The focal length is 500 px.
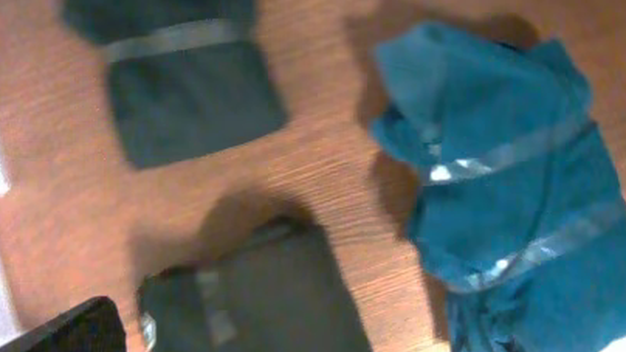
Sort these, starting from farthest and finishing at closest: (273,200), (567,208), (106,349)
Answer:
(273,200), (567,208), (106,349)

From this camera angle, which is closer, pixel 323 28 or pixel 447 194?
pixel 447 194

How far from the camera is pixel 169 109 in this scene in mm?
340

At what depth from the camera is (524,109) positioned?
29.2 cm

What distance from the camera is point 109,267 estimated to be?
0.374 metres

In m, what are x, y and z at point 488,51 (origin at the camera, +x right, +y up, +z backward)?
(0.109, 0.077, -0.298)

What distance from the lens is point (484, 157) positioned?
0.960 ft

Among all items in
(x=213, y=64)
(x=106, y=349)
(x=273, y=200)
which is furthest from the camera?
(x=273, y=200)

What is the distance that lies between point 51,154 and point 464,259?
0.295 m

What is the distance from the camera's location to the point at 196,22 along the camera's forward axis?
0.334 meters

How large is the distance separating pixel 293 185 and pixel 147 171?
0.105 metres

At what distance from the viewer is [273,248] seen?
33.0 centimetres

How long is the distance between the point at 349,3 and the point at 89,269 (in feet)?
0.867

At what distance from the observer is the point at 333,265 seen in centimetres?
34.5

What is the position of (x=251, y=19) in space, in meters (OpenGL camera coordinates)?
(-0.041, 0.107, -0.341)

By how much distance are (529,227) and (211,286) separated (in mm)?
198

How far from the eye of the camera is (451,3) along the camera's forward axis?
0.351 meters

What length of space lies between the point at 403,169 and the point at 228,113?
12.6cm

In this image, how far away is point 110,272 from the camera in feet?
1.227

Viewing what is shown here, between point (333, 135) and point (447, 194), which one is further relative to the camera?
point (333, 135)

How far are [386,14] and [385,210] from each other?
0.141 m

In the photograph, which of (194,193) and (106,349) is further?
(194,193)

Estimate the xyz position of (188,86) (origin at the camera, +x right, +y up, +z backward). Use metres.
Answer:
(-0.081, 0.060, -0.338)
